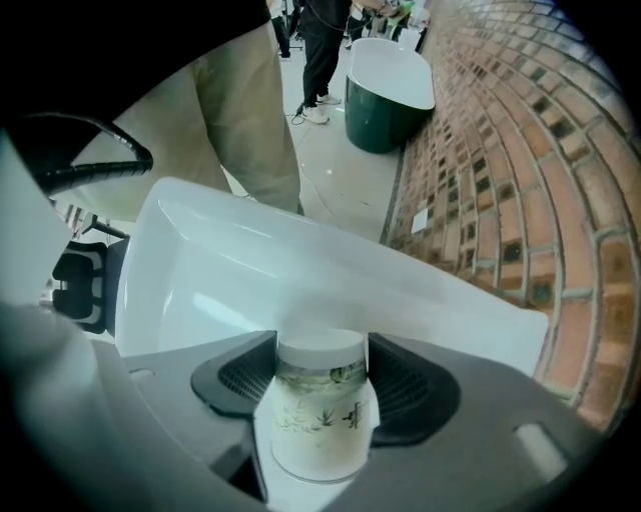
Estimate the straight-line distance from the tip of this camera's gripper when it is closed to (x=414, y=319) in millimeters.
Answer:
80

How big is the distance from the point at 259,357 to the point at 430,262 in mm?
513

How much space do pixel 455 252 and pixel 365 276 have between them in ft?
1.288

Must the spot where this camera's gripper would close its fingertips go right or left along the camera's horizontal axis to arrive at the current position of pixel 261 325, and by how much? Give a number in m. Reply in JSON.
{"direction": "left", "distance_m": 0.039}

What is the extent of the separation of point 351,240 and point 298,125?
1.569 m

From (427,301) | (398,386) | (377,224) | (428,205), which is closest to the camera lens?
(398,386)

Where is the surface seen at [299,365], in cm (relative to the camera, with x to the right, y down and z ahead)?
(-1.3, 6.8, 8.1)

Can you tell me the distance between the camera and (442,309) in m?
0.100

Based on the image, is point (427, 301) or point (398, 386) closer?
point (398, 386)

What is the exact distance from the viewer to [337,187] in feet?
3.339

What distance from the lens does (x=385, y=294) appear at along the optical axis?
101 millimetres

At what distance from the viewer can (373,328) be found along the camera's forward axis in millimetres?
104

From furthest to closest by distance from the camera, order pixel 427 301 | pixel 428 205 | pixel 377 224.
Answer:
1. pixel 377 224
2. pixel 428 205
3. pixel 427 301

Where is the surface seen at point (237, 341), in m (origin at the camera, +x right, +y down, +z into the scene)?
(-0.052, 0.054, 0.079)

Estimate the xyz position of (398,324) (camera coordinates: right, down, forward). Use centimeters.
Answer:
(6.0, 5.4, 10.3)

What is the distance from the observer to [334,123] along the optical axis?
1099 mm

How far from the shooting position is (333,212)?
994 mm

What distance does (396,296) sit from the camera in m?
0.100

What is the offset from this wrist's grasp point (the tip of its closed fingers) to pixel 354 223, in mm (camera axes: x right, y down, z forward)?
(229, -267, 873)

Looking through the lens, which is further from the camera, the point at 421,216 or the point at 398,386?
the point at 421,216

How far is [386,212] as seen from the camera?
98.3 cm

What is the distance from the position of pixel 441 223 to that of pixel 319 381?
1.799 ft

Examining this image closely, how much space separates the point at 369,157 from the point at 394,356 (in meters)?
1.329

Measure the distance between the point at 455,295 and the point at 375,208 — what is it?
999 mm

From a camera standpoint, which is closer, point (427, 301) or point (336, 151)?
point (427, 301)

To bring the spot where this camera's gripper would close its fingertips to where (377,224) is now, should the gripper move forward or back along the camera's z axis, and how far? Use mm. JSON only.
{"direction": "forward", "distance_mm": 866}

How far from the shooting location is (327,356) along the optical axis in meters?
0.080
